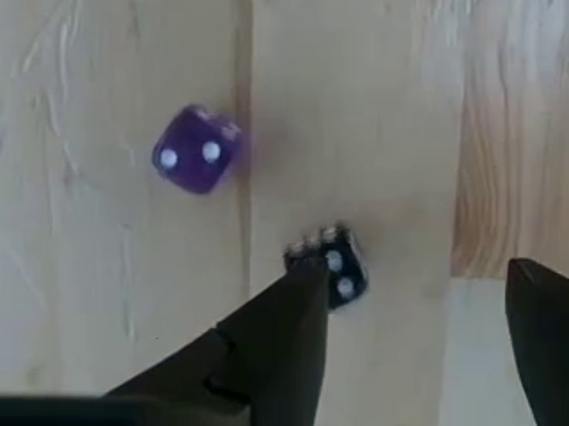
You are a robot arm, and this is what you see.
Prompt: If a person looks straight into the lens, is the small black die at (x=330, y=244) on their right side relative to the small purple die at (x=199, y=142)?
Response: no

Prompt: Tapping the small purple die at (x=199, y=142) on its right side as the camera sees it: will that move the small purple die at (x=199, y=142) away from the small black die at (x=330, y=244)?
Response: yes

